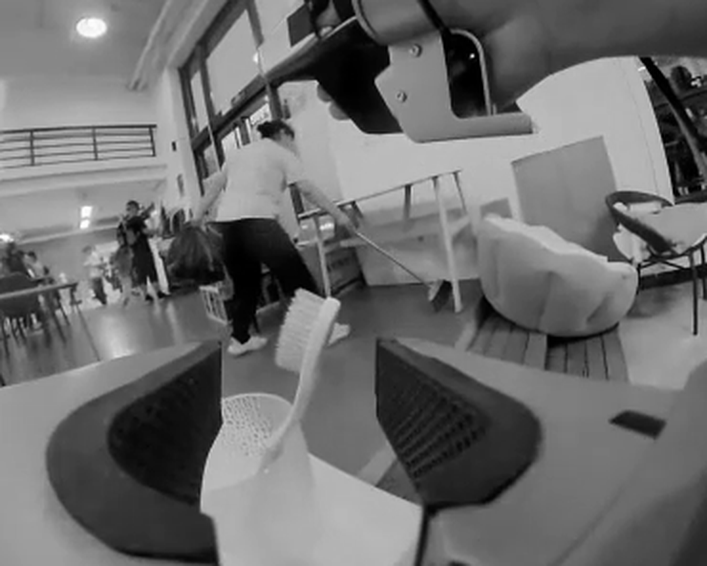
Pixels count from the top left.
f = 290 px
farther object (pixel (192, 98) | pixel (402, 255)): pixel (192, 98)
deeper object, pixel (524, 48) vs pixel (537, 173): pixel (537, 173)
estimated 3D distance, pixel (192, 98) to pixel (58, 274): 4.18 meters
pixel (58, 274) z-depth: 3.66 meters
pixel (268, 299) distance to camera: 2.49 meters
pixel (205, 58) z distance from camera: 3.47 meters
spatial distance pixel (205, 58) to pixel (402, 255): 4.71 meters
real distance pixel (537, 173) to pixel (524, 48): 1.99 meters
